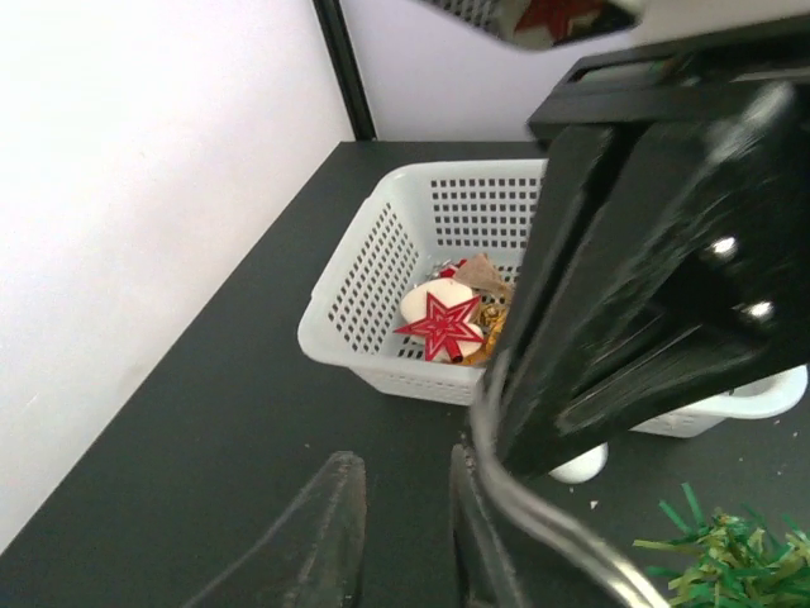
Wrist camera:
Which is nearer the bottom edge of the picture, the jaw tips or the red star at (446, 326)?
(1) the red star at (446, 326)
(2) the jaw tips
2

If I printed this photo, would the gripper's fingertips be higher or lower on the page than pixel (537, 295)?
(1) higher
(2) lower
2

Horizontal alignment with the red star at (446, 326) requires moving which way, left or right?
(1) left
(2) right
2

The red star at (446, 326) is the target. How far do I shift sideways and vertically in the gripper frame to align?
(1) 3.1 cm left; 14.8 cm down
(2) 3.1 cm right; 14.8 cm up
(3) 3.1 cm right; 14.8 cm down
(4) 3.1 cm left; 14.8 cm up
3

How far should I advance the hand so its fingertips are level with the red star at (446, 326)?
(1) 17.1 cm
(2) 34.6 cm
2

